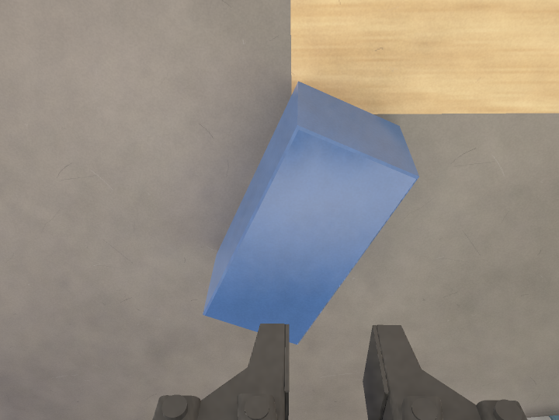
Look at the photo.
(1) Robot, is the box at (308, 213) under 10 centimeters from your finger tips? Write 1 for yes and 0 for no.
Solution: 1
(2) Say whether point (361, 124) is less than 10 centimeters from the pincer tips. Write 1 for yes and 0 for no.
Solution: 1
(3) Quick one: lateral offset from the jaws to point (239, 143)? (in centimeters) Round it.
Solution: 3 centimeters left.
